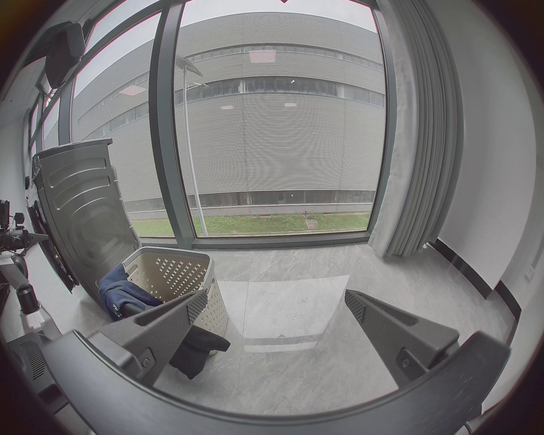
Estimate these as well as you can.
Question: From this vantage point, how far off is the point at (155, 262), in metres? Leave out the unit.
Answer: 0.515

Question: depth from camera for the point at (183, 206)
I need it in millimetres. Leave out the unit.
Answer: 937

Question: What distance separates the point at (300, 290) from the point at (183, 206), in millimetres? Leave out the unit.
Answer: 925

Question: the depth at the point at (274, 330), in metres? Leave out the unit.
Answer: 0.537

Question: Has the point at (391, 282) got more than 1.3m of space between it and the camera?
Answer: no

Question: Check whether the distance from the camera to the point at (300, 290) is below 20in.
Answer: no

